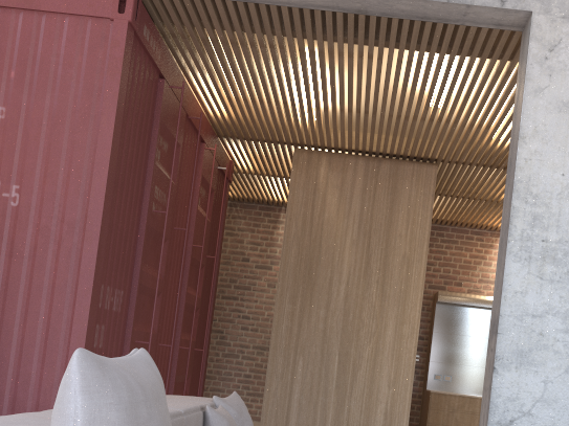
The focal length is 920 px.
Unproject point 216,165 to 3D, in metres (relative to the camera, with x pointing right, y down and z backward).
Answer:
(-0.69, -0.47, -9.48)

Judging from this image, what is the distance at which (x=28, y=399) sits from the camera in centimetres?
552

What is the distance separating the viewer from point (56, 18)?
5.90 metres

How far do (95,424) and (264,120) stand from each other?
7.55 metres

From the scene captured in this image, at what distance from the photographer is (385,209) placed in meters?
9.38

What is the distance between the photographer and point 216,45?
22.8 ft

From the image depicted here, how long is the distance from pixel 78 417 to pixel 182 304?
6915mm

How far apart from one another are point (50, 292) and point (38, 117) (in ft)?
3.54

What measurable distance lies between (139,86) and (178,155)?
4.39ft

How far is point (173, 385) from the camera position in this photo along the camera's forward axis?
838 centimetres

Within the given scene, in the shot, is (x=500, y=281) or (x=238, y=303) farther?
(x=238, y=303)

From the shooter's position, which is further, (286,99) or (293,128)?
(293,128)

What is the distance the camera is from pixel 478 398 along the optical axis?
11798 mm

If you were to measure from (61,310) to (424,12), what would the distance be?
288 centimetres

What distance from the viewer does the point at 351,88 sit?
24.7ft

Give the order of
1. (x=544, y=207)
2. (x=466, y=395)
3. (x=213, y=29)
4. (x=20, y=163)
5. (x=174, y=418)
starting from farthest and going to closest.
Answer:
1. (x=466, y=395)
2. (x=213, y=29)
3. (x=20, y=163)
4. (x=544, y=207)
5. (x=174, y=418)

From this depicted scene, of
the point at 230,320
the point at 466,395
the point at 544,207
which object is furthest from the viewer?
the point at 230,320

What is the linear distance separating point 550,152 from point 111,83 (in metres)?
2.68

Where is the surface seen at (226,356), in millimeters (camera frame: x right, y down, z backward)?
(-835, 2075, -13195)

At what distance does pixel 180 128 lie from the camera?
7593 millimetres

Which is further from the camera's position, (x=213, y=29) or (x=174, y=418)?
(x=213, y=29)

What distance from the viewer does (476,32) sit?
6.49 metres

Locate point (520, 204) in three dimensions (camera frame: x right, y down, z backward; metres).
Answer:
(1.39, -0.05, -5.38)
